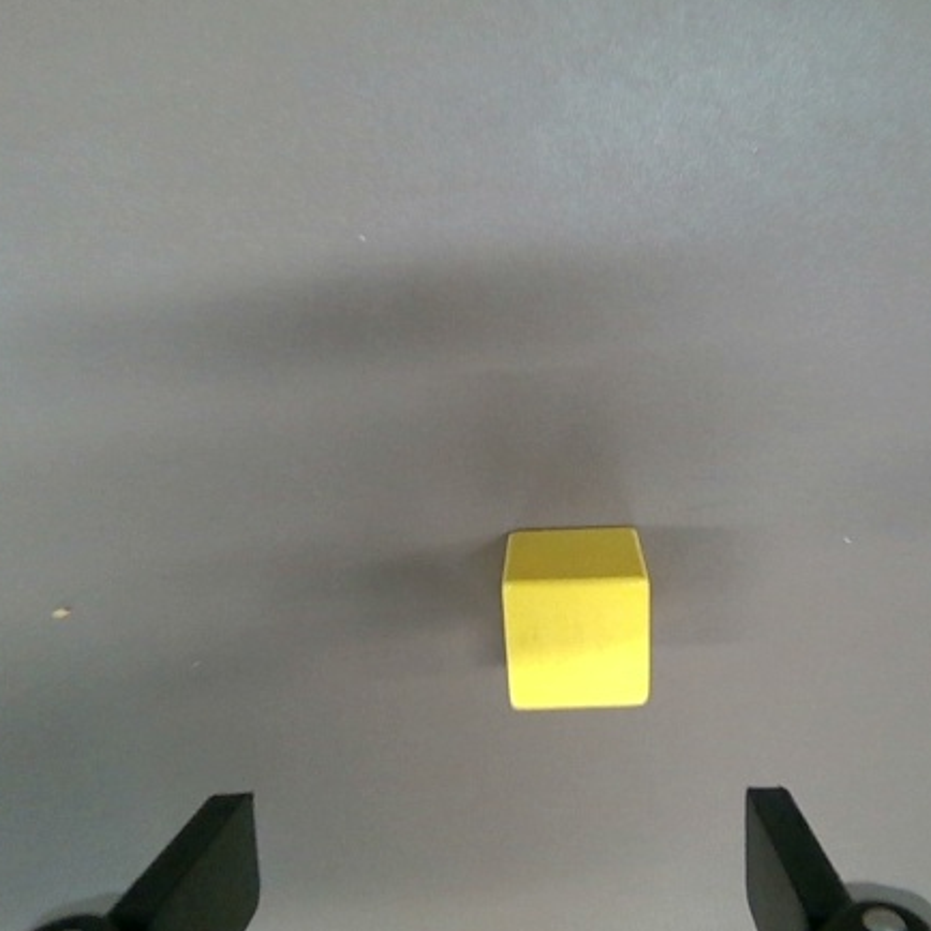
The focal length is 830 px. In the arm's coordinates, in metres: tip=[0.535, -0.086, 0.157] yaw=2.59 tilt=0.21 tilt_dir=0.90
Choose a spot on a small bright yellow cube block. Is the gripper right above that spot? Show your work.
Small bright yellow cube block: pixel (578, 623)
Where the gripper would land: (532, 542)
Gap right in the image ~ 0.016 m
Gap up in the image ~ -0.021 m
Image right, in the arm's axes = (cos(yaw), sin(yaw)) = (cos(2.59), sin(2.59)) = (-0.852, 0.524)
Image up, in the arm's axes = (-sin(yaw), cos(yaw)) = (-0.524, -0.852)
Move = gap right * image right + gap up * image up = 0.016 * (-0.852, 0.524) + (-0.021) * (-0.524, -0.852) = (-0.003, 0.026) m
Target = tip + move = (0.535, -0.086) + (-0.003, 0.026) = (0.532, -0.060) m
Distance to move = sqrt((-0.003)**2 + 0.026**2) = 0.026 m
Lined up (within 0.02 m)? 0.026 >= 0.02, so no
